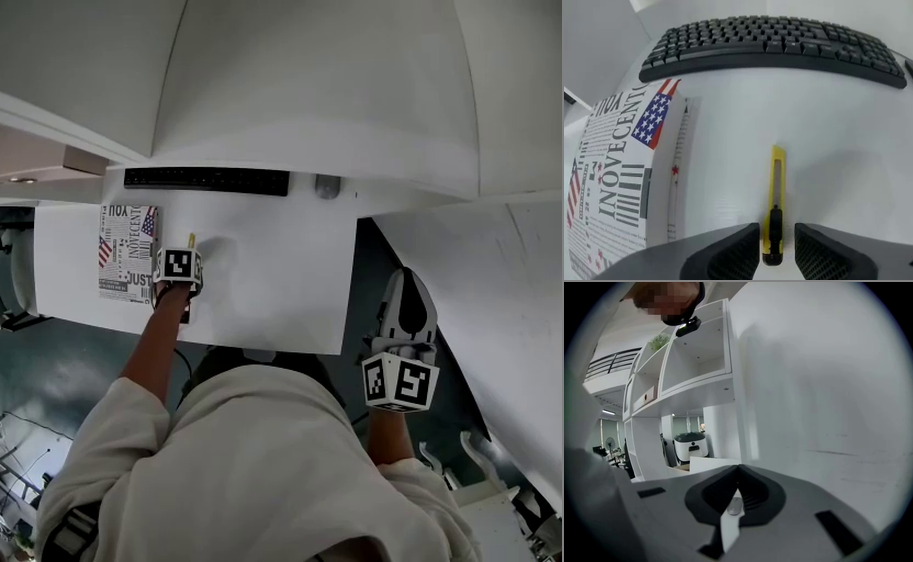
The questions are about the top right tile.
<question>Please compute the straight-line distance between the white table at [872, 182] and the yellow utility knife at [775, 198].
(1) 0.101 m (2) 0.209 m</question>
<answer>(1)</answer>
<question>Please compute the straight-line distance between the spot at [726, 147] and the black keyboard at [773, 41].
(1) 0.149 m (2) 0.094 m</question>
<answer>(1)</answer>
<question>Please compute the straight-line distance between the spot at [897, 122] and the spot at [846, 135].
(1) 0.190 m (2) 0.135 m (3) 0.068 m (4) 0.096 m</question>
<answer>(4)</answer>
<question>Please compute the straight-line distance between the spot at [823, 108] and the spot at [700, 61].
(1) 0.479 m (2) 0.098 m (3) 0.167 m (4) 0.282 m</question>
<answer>(3)</answer>
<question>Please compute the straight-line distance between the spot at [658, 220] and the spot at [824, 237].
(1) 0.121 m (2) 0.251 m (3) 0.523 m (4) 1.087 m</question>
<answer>(1)</answer>
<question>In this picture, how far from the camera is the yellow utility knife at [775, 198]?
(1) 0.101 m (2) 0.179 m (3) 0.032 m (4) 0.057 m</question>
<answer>(1)</answer>
